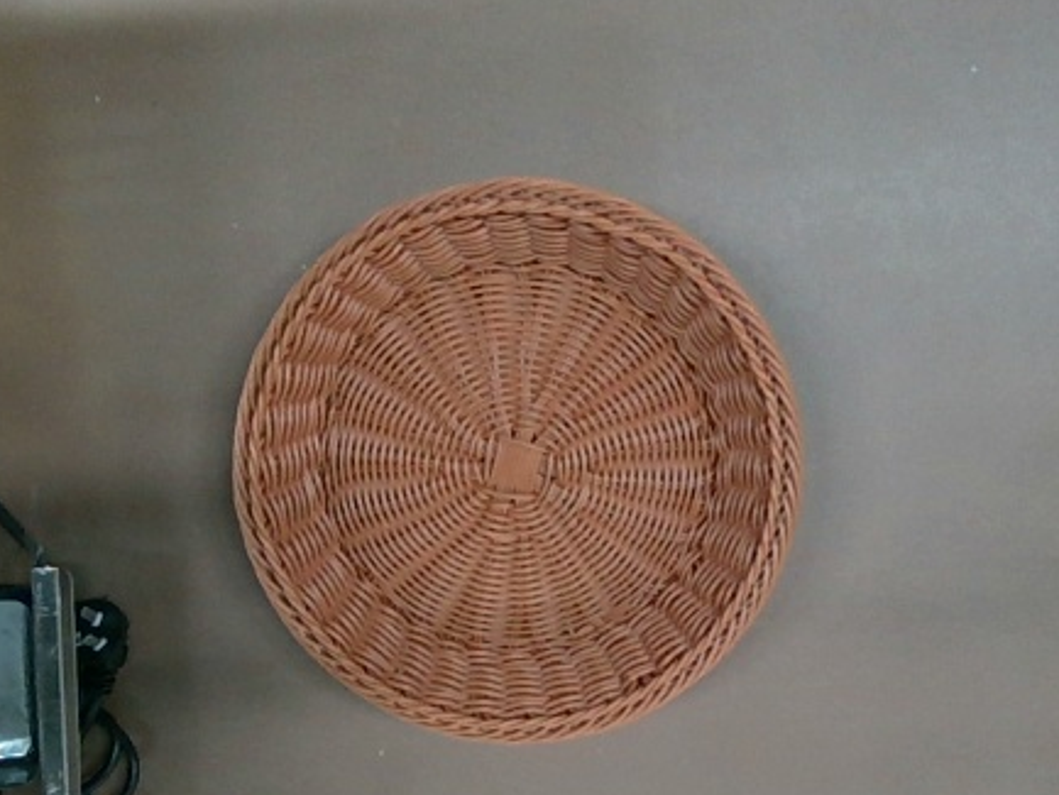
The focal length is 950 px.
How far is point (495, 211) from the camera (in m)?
0.460
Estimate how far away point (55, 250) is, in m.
0.518
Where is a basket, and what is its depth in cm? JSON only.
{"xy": [517, 448], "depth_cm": 52.9}
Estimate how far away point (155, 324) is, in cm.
52.7
